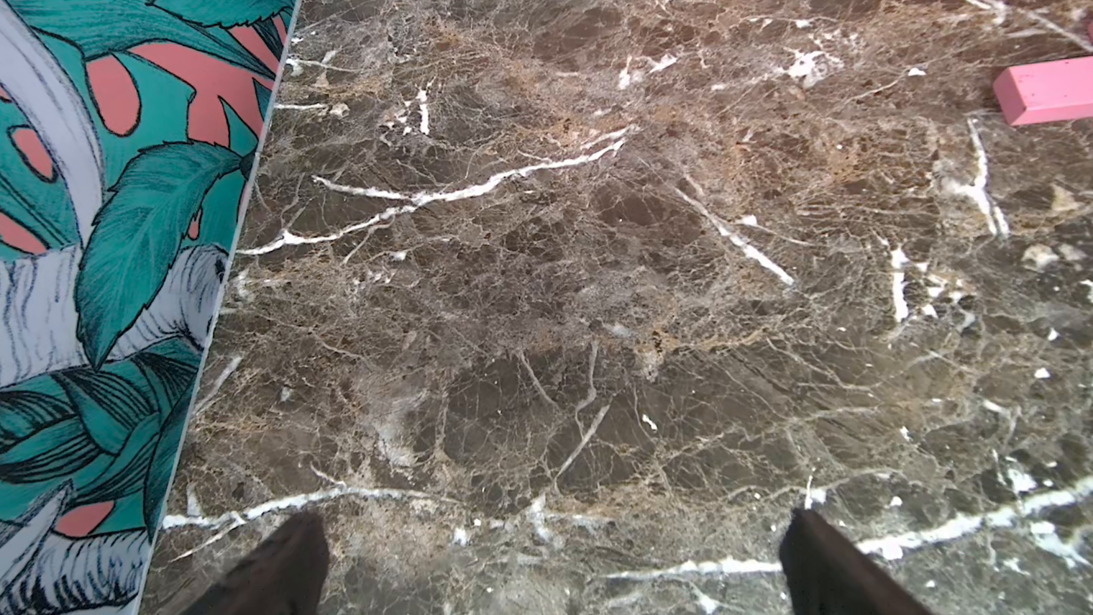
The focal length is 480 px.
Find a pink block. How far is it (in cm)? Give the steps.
Location: (1083, 88)
Edge pixels: (1069, 59), (1076, 118)
Apparent size = √((1076 - 1069)² + (118 - 59)²) = 59 px
Physical size ≈ 3.2 cm
Depth = focal length × physical size / apparent size = 480 × 3.2 / 59 = 26.0 cm
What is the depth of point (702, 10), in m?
0.348
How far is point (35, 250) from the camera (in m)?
0.267
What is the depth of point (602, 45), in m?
0.353
